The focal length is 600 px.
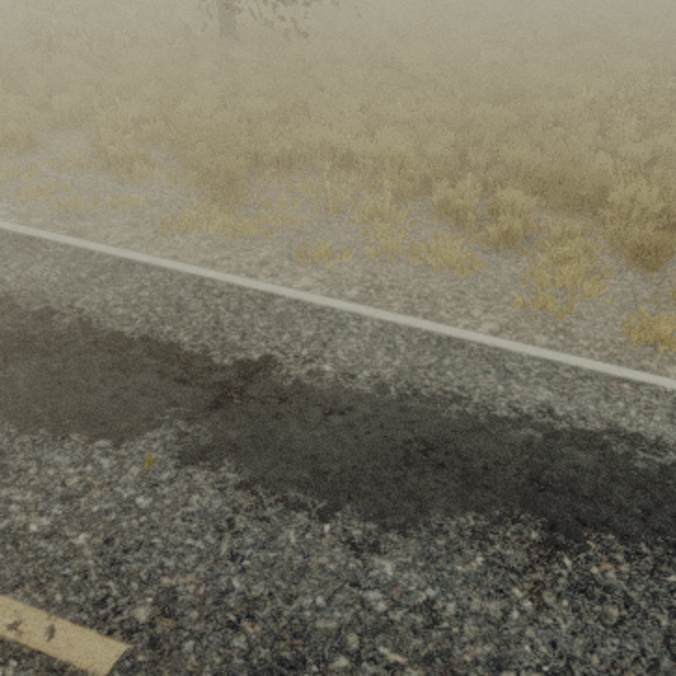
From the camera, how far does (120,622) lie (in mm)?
3158

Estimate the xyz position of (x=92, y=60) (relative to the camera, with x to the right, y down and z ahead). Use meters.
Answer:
(-4.61, -5.26, 13.58)

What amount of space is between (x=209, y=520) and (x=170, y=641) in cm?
78

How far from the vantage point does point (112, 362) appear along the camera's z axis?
5.14 metres

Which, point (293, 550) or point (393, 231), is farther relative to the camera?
point (393, 231)

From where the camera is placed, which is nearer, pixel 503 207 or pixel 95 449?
pixel 95 449

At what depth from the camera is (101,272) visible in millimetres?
6495

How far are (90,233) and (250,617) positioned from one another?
5660 mm

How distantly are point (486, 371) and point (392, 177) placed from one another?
14.5 ft

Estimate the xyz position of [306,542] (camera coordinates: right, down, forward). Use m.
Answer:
(-0.18, 1.23, 3.49)

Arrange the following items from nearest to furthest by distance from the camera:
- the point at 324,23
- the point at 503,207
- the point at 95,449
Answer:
1. the point at 95,449
2. the point at 503,207
3. the point at 324,23

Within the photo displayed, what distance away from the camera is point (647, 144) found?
938 centimetres

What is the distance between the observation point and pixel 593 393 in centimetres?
456

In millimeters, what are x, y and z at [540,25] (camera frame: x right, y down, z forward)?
(5912, -8778, 17641)

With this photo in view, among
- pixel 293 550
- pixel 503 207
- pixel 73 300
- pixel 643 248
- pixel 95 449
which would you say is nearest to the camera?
pixel 293 550

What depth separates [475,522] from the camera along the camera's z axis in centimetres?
351

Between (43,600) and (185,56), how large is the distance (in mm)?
11936

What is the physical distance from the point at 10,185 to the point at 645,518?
8.71m

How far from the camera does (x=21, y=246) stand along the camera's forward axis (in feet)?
23.0

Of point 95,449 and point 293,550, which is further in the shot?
point 95,449

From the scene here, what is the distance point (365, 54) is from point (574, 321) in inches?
422

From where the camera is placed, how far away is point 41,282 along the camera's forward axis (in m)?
6.32

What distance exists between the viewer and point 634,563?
3161 mm
